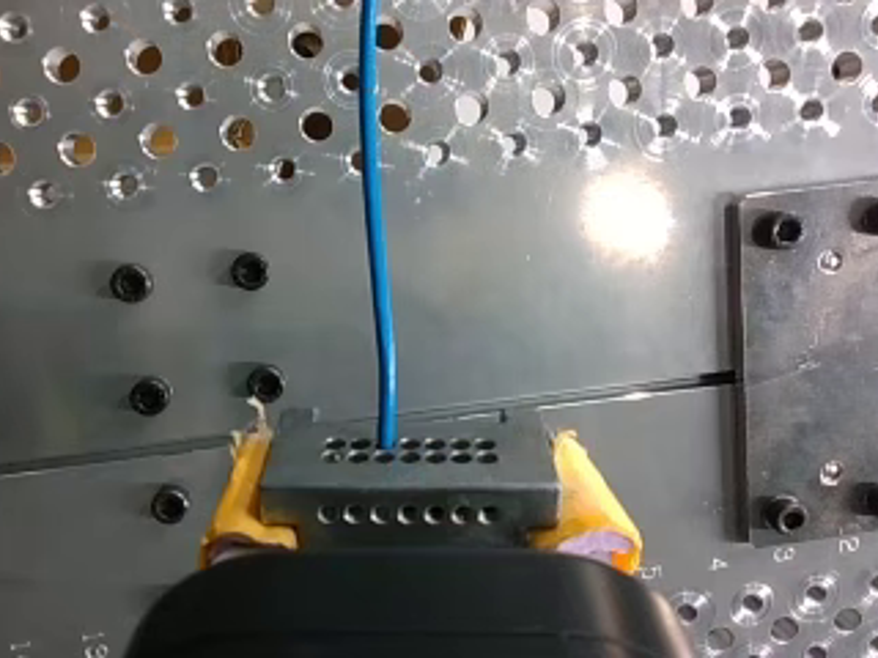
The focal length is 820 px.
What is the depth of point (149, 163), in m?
0.21
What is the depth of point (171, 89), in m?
0.21
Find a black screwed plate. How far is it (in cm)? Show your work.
Position in the image: (821, 360)
Opposite edges: (820, 186), (831, 534)
Size in pixels = sqrt((831 - 820)**2 + (534 - 186)**2) = 348 px
Actual size ~ 9.9 cm
Distance from the camera = focal length * actual size / size in pixels = 820 * 9.9 / 348 = 23.3 cm
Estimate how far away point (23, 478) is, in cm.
22.2
